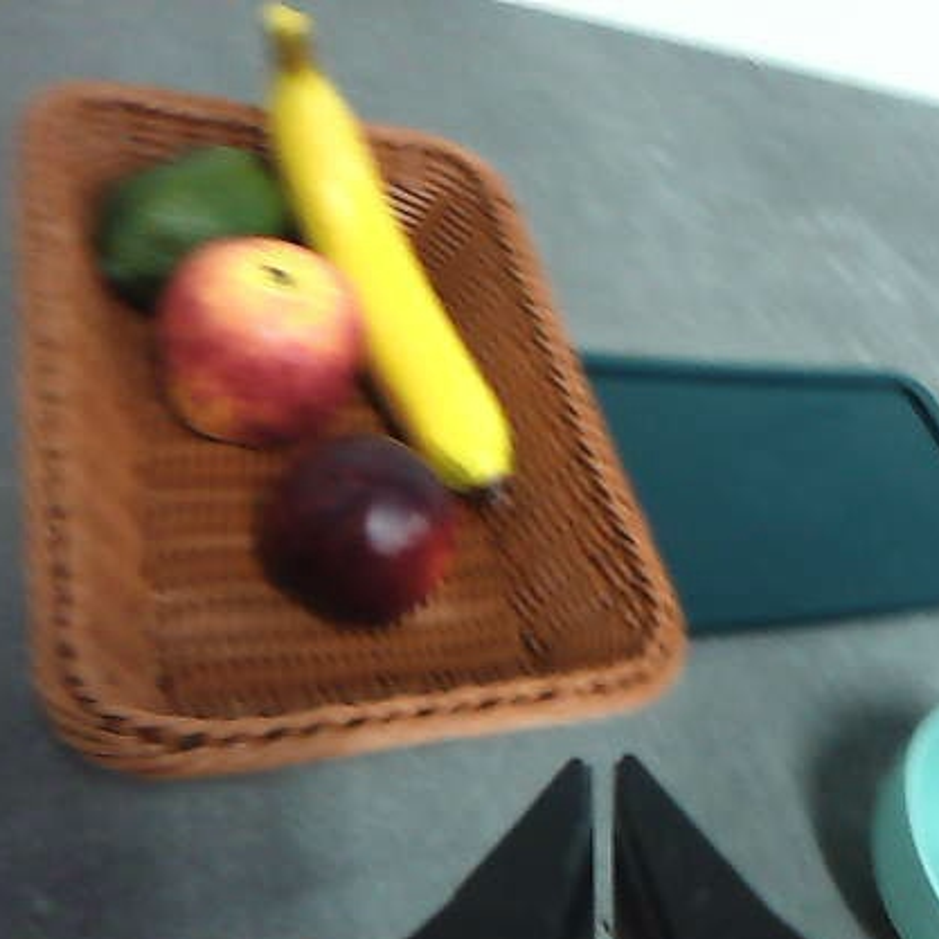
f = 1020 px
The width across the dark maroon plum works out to 6.0 centimeters.
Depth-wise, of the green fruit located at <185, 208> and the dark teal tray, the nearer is the green fruit.
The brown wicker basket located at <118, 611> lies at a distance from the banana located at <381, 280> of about 16.8 centimeters.
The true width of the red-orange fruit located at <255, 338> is 6.8 centimeters.
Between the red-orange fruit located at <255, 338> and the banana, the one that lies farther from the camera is the banana.
